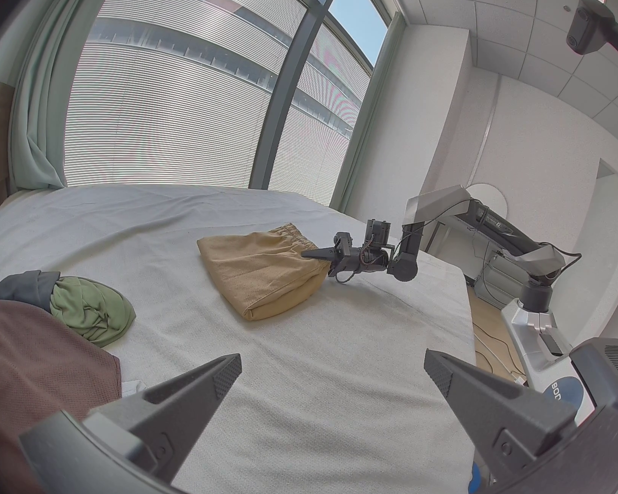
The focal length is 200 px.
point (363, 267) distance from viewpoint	0.429 meters
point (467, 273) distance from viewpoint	2.126 meters
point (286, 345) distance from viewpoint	0.269 meters
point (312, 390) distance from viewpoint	0.211 meters
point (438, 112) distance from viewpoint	1.510 meters
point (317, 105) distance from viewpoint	1.505 meters
